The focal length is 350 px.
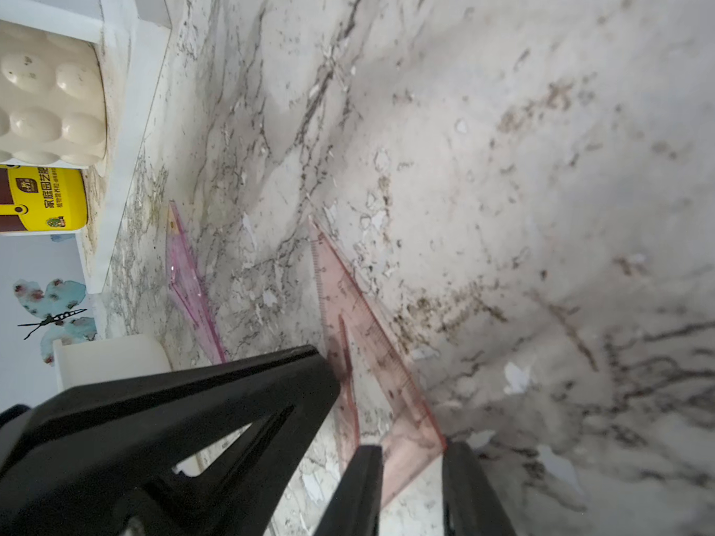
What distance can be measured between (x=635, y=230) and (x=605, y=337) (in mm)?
20

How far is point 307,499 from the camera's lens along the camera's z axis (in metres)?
0.167

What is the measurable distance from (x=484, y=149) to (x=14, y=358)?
0.845 meters

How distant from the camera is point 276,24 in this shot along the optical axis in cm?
13.7

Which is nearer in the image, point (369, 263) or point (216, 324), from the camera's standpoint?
point (369, 263)

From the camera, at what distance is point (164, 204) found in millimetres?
275

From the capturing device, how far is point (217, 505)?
0.112m

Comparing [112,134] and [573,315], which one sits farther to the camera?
[112,134]

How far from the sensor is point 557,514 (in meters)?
0.075

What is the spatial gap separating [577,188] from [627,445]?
0.159 feet

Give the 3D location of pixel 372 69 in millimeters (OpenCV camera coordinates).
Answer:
(5, -54, 102)

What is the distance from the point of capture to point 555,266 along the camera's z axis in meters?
0.069

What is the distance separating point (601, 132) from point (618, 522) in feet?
0.240

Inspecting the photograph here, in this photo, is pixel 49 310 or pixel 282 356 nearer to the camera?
pixel 282 356

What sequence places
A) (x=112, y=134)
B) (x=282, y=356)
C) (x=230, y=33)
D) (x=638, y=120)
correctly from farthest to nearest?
(x=112, y=134) → (x=230, y=33) → (x=282, y=356) → (x=638, y=120)

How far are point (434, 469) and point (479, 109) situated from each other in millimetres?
94

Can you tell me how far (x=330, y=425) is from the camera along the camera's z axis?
0.144 meters

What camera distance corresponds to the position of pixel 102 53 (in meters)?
0.284

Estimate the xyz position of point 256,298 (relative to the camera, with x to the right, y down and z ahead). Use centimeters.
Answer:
(-4.8, 1.4, 18.0)

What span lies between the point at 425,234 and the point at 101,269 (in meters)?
0.523

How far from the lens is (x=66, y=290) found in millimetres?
728

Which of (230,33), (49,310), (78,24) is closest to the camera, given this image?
(230,33)

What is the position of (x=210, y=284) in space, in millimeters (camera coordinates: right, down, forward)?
(-87, 9, 225)
